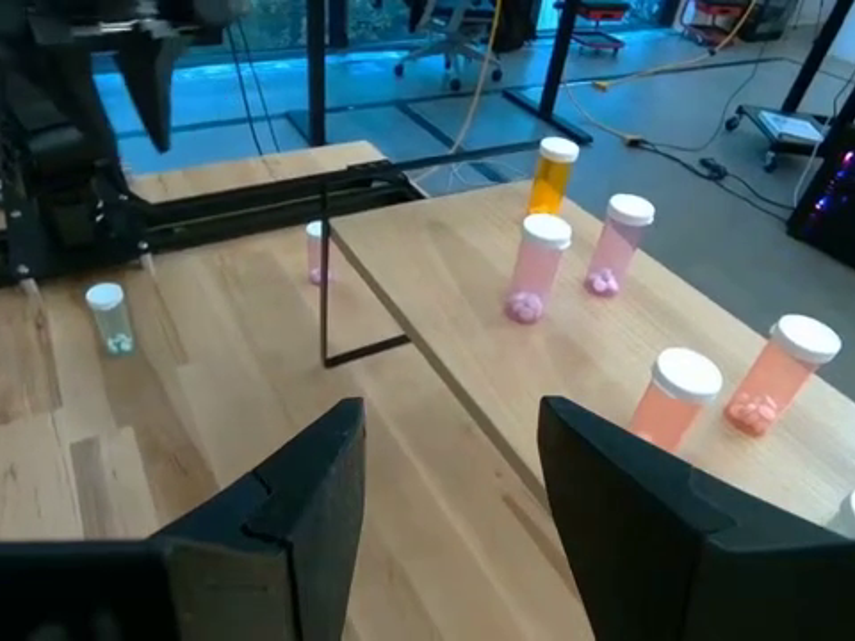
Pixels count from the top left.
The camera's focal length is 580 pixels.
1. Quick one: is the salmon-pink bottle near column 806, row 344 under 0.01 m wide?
no
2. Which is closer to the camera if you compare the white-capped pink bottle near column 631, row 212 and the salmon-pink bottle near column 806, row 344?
Pretty sure it's the salmon-pink bottle.
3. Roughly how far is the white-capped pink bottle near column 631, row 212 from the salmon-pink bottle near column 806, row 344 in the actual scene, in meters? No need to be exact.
Just about 0.12 m.
